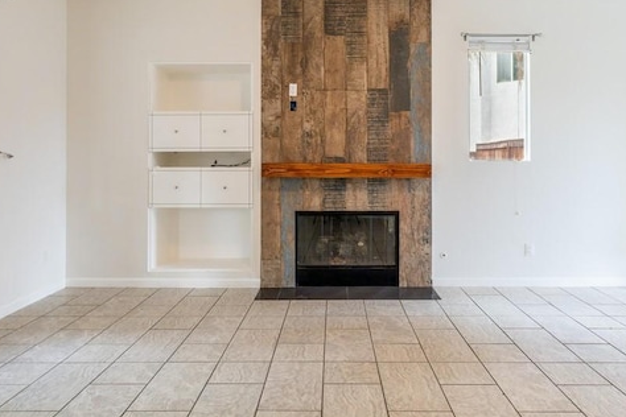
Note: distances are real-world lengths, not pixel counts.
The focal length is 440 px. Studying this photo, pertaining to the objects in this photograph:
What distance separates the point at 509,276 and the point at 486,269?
0.73ft

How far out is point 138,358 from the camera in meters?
2.64

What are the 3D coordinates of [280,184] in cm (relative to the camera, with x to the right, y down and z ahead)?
(-31, -24, 418)

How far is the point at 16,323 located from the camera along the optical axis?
10.7 ft

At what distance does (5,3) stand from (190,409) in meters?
3.40

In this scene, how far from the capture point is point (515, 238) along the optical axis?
4194 millimetres

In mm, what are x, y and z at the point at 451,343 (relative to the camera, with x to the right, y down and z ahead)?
(890, 868, 2815)

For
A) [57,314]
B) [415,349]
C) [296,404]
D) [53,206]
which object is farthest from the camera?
[53,206]

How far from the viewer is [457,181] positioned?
165 inches

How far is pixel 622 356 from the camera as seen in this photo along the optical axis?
259 cm

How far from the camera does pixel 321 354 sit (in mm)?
2668

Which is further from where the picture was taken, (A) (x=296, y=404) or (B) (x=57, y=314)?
(B) (x=57, y=314)

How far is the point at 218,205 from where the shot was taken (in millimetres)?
4197

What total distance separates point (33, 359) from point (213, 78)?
296 cm

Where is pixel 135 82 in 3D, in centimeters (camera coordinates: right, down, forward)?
(-170, -121, 420)

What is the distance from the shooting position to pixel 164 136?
4.18 metres

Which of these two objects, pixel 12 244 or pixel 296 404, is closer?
pixel 296 404

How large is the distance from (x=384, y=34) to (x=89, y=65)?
2.84 meters

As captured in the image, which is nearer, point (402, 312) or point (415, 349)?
point (415, 349)

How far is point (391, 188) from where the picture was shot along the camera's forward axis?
13.7 feet

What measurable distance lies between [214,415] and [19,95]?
311 cm

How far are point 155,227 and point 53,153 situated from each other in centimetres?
112

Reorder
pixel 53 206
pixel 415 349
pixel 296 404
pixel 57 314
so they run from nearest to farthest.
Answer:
pixel 296 404, pixel 415 349, pixel 57 314, pixel 53 206
